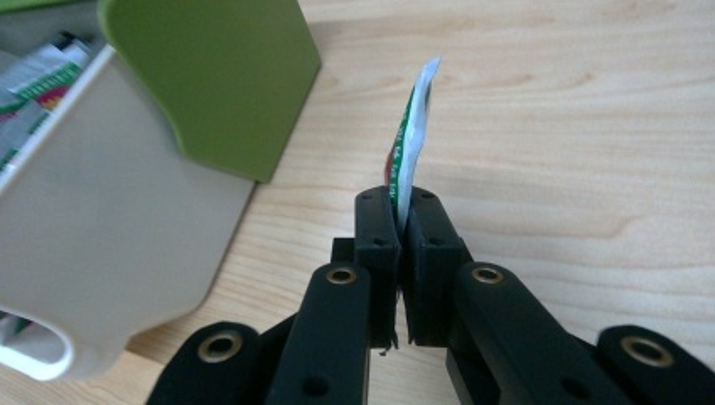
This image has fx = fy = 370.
The camera is separated from the point at (56, 132) by thirteen centimetres.
Seen from the camera, the point at (683, 85) lies at a depth of twenty centimetres.
The point at (378, 22) is at a depth of thirty-one centimetres.
The point at (580, 210) is at a depth of eighteen centimetres.
The direct distance between the point at (113, 149) and the point at (683, 85) works out to twenty-eight centimetres.
